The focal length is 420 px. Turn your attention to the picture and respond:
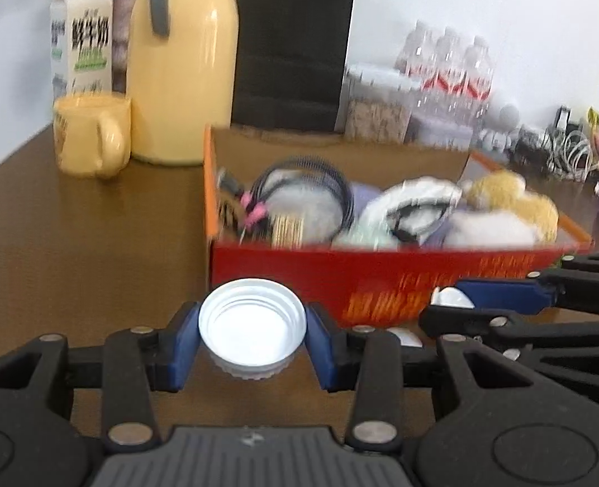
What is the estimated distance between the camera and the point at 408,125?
0.635m

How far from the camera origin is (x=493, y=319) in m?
0.171

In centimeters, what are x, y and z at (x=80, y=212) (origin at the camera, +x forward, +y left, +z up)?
(36.3, 21.0, 2.8)

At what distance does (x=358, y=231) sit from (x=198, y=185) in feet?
0.732

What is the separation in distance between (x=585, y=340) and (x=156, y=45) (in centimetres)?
47.2

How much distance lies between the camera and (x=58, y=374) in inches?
3.08

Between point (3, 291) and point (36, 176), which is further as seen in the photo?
point (36, 176)

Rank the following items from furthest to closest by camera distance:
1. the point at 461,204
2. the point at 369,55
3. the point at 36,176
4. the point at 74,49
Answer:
the point at 369,55, the point at 74,49, the point at 36,176, the point at 461,204

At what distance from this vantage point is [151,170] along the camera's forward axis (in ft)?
1.533

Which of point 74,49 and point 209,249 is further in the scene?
point 74,49

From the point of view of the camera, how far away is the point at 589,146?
29.43 inches

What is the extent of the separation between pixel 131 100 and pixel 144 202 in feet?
0.510

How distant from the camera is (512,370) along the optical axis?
8.2cm

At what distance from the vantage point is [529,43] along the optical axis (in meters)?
0.715

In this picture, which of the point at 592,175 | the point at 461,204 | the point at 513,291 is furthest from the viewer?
the point at 592,175

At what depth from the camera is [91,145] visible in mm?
411

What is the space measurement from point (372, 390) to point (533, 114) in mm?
940

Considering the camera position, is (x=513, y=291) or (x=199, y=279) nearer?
(x=513, y=291)

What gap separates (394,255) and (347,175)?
23.9cm

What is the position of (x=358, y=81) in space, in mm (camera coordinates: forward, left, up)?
(596, -93, 242)

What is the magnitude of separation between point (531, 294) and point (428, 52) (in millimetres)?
631

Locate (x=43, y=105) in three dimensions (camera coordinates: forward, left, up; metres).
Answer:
(0.654, 0.483, 0.258)

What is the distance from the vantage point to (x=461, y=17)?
26.67 inches
